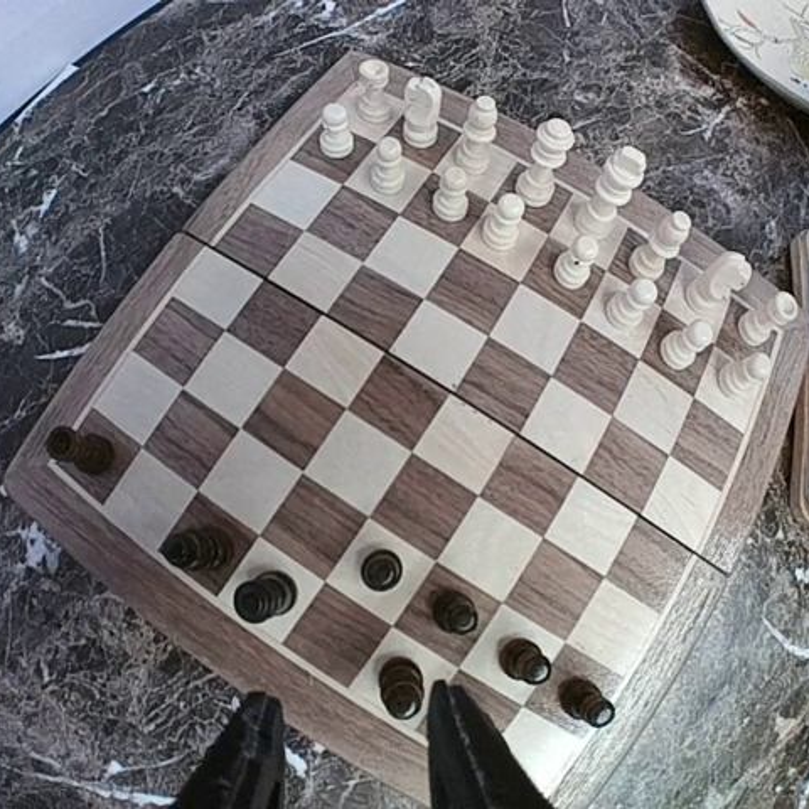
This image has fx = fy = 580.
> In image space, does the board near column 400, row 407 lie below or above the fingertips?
above
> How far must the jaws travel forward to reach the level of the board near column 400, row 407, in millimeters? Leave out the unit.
144
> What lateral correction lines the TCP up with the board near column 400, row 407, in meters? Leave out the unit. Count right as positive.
+0.019
